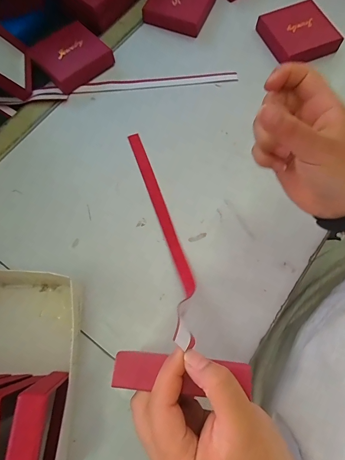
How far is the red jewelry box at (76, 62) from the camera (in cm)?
43.9
